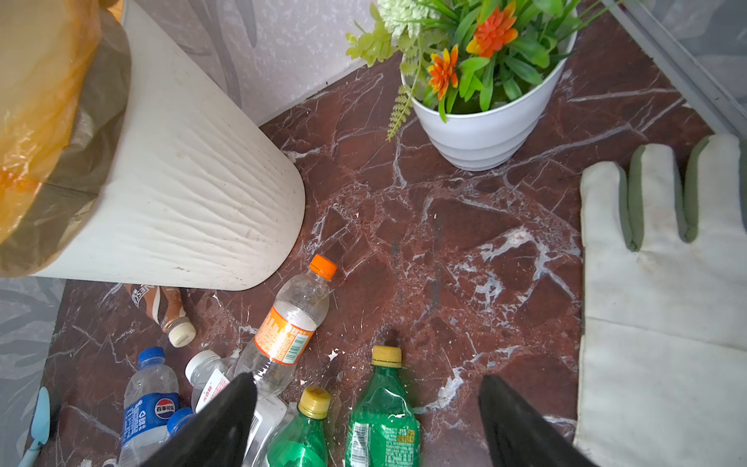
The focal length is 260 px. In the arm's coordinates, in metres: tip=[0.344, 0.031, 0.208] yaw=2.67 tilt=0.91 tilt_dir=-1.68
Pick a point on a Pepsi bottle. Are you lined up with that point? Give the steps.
Pepsi bottle: at (149, 408)
Spot straight below the gripper: (443, 356)
Error right in the image ≈ -0.371 m
Error up in the image ≈ -0.059 m
Image right, in the arm's axes = (cos(yaw), sin(yaw)) = (cos(2.67), sin(2.67)) = (-0.891, 0.454)
Image up, in the arm's axes = (-sin(yaw), cos(yaw)) = (-0.454, -0.891)
Move = error right × image right + error up × image up = -0.371 × (-0.891, 0.454) + (-0.059) × (-0.454, -0.891) = (0.357, -0.116) m
Goal = tip + move = (0.344, 0.031) + (0.357, -0.116) = (0.701, -0.085) m
Distance to move = √(0.357² + (-0.116)²) = 0.375 m
Lined up (within 0.02 m)? 0.375 ≥ 0.02, so no
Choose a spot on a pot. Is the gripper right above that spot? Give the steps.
Pot: at (484, 129)
Spot straight below the gripper: (443, 356)
Error right in the image ≈ 0.066 m
Error up in the image ≈ 0.161 m
Image right, in the arm's axes = (cos(yaw), sin(yaw)) = (cos(2.67), sin(2.67)) = (-0.891, 0.454)
Image up, in the arm's axes = (-sin(yaw), cos(yaw)) = (-0.454, -0.891)
Move = error right × image right + error up × image up = 0.066 × (-0.891, 0.454) + 0.161 × (-0.454, -0.891) = (-0.132, -0.113) m
Goal = tip + move = (0.344, 0.031) + (-0.132, -0.113) = (0.212, -0.082) m
Distance to move = √((-0.132)² + (-0.113)²) = 0.174 m
Lined up (within 0.02 m)? 0.174 ≥ 0.02, so no
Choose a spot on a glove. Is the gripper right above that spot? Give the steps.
Glove: at (662, 283)
Spot straight below the gripper: (443, 356)
Error right in the image ≈ 0.176 m
Error up in the image ≈ 0.051 m
Image right, in the arm's axes = (cos(yaw), sin(yaw)) = (cos(2.67), sin(2.67)) = (-0.891, 0.454)
Image up, in the arm's axes = (-sin(yaw), cos(yaw)) = (-0.454, -0.891)
Move = error right × image right + error up × image up = 0.176 × (-0.891, 0.454) + 0.051 × (-0.454, -0.891) = (-0.180, 0.034) m
Goal = tip + move = (0.344, 0.031) + (-0.180, 0.034) = (0.164, 0.065) m
Distance to move = √((-0.180)² + 0.034²) = 0.183 m
Lined up (within 0.02 m)? 0.183 ≥ 0.02, so no
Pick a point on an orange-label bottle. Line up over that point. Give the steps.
Orange-label bottle: at (285, 327)
Spot straight below the gripper: (443, 356)
Error right in the image ≈ -0.152 m
Error up in the image ≈ 0.029 m
Image right, in the arm's axes = (cos(yaw), sin(yaw)) = (cos(2.67), sin(2.67)) = (-0.891, 0.454)
Image up, in the arm's axes = (-sin(yaw), cos(yaw)) = (-0.454, -0.891)
Move = error right × image right + error up × image up = -0.152 × (-0.891, 0.454) + 0.029 × (-0.454, -0.891) = (0.122, -0.095) m
Goal = tip + move = (0.344, 0.031) + (0.122, -0.095) = (0.466, -0.064) m
Distance to move = √(0.122² + (-0.095)²) = 0.155 m
Lined up before moving (within 0.02 m)? 0.155 ≥ 0.02, so no
